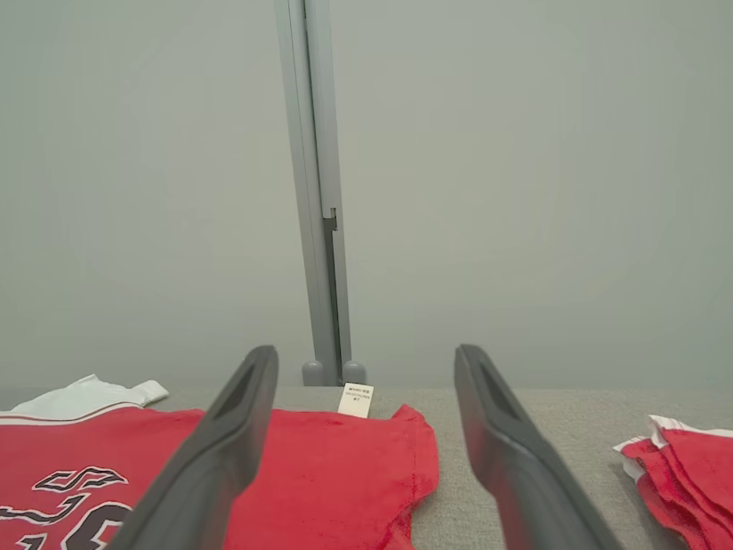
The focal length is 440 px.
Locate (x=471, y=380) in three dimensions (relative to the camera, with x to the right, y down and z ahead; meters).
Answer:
(0.023, 0.023, 0.093)

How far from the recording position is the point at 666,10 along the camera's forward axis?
0.56 meters

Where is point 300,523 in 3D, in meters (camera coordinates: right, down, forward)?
(-0.039, 0.145, 0.243)

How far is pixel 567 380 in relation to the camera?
0.70m

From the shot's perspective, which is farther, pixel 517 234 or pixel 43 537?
pixel 517 234

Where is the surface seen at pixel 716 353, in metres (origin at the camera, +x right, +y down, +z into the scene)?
(0.537, 0.120, 0.664)

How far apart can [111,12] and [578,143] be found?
0.68 m

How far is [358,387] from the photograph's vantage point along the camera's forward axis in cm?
41.3

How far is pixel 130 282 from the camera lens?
2.457ft

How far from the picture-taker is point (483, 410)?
0.08 metres

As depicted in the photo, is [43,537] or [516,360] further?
[516,360]

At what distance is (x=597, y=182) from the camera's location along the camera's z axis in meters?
0.63

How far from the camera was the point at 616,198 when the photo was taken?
628 mm

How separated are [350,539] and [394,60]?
584 mm

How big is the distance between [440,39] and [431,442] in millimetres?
522

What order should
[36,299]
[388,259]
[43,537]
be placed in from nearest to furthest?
[43,537] < [388,259] < [36,299]

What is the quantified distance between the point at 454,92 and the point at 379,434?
0.48 meters

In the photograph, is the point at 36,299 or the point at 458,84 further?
the point at 36,299

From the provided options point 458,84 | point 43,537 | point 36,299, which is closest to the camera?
point 43,537

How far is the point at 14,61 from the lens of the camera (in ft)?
2.21

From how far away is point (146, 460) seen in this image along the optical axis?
0.31 m

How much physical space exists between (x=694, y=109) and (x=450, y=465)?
58.3 centimetres

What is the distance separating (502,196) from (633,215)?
0.605 ft
